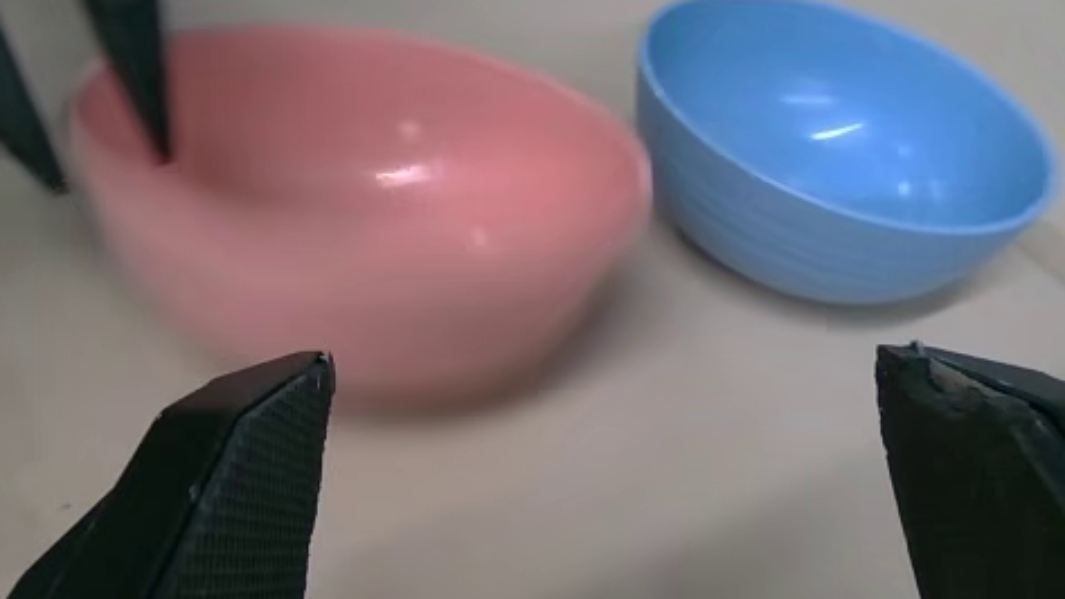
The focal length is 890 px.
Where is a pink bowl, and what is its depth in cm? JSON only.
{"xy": [399, 203], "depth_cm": 25.5}
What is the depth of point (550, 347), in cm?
23.5
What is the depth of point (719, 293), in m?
0.271
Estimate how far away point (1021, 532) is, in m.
0.070
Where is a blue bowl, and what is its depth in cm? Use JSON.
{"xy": [836, 156], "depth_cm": 31.8}
